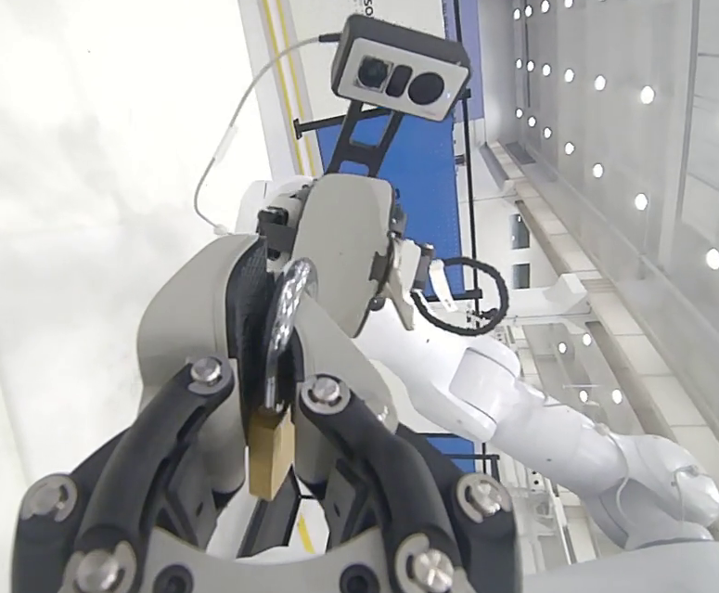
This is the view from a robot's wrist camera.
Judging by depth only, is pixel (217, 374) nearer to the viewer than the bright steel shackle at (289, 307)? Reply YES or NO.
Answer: YES
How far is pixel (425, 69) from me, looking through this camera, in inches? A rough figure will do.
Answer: ~9 in
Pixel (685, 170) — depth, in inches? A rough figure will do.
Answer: ~179 in
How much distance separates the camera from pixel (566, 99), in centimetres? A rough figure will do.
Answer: ~604 cm
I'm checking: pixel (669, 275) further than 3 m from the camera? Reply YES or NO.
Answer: YES
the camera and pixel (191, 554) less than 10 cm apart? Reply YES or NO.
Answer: YES
